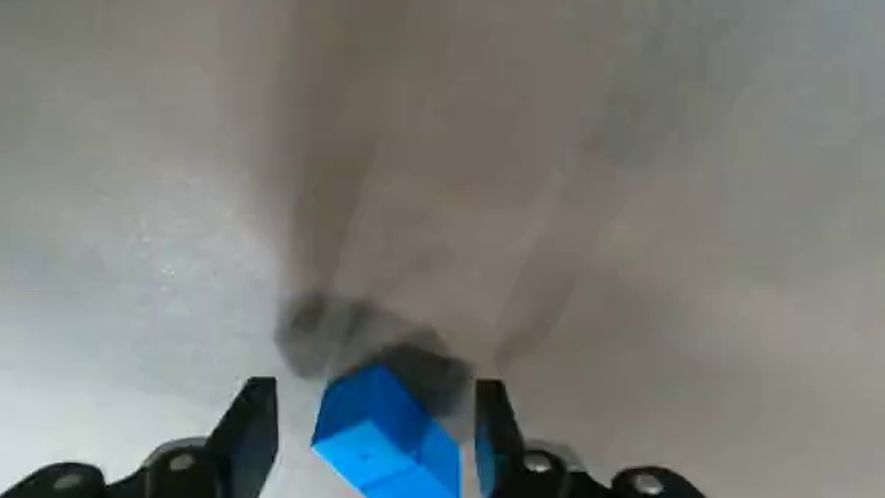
How far does the small blue cube at (383, 443) sit to either side of the jaws?
=> right: 0.2 centimetres
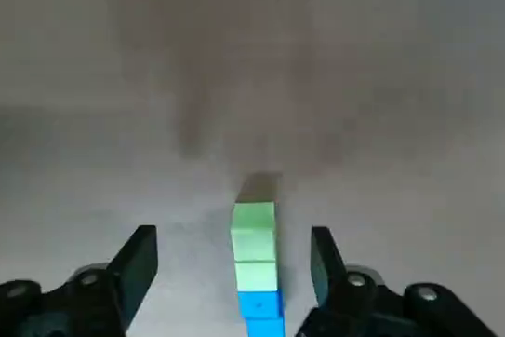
How far does the green cube at (255, 239) sit to either side of the jaws?
=> right: 0.8 centimetres
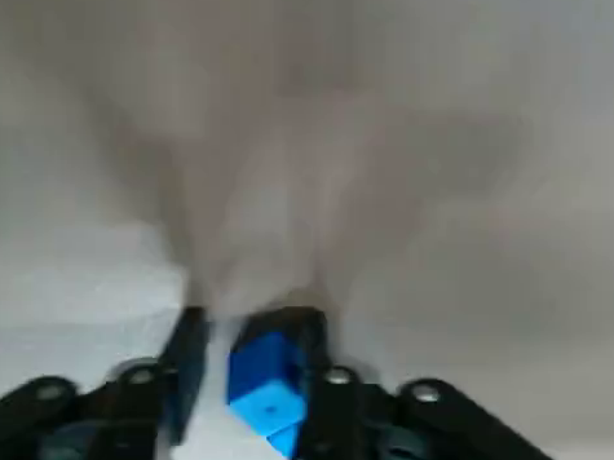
How far does the blue magnetic cube at (266, 380) sit to either side of the jaws?
=> right: 0.4 centimetres
